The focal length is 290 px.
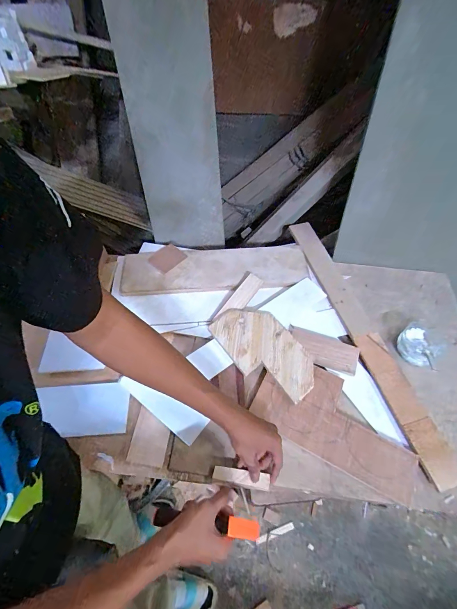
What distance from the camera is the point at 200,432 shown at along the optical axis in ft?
1.833

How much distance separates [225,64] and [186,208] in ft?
1.389

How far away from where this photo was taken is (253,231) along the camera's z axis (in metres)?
1.051

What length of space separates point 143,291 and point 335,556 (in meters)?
1.201

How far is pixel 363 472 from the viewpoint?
498mm

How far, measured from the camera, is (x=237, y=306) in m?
0.691

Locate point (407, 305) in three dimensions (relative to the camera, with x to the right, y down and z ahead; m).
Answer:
(0.450, 0.003, 0.719)

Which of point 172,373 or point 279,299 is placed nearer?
point 172,373

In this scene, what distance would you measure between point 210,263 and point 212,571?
1113mm

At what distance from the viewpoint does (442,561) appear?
40.11 inches

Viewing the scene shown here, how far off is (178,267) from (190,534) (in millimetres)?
553

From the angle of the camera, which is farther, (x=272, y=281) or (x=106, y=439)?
(x=272, y=281)

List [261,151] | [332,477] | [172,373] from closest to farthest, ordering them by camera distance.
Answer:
1. [172,373]
2. [332,477]
3. [261,151]

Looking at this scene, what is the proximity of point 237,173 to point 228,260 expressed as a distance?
572 mm

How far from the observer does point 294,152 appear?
949mm

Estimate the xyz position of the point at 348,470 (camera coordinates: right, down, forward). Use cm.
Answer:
(21.0, 29.1, 50.1)

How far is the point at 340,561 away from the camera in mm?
1058

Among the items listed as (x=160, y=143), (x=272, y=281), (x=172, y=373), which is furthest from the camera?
(x=160, y=143)

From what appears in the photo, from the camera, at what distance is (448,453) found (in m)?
0.503

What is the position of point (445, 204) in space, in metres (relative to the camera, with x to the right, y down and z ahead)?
(0.552, -0.255, 0.727)

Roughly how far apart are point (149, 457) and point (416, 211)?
0.877 metres

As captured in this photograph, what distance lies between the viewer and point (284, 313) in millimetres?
681

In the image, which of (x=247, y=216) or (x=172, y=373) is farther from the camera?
(x=247, y=216)
